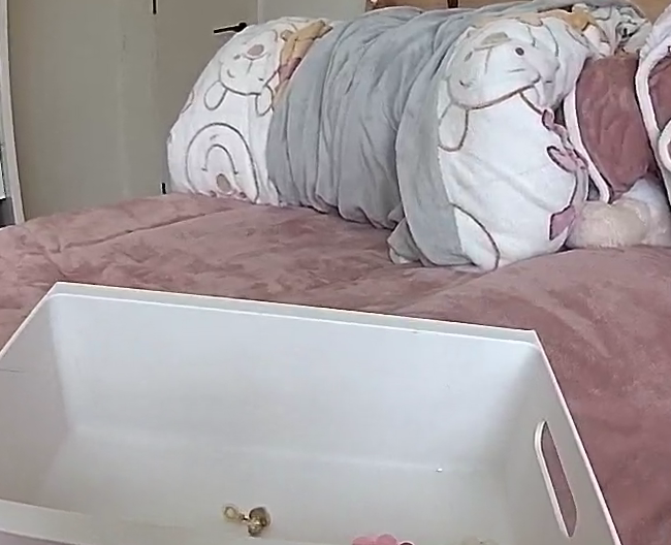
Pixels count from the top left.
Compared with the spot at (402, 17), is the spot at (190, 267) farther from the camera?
No.
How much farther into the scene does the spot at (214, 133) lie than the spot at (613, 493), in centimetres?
About 89.4 cm.
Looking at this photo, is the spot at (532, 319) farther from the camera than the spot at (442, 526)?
Yes.
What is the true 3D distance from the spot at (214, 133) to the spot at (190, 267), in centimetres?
About 44.5 cm.
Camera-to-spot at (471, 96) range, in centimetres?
About 75.2 cm.
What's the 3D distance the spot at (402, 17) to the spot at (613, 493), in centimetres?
About 103.3 cm.
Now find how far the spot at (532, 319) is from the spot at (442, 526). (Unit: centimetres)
About 27.0 cm.
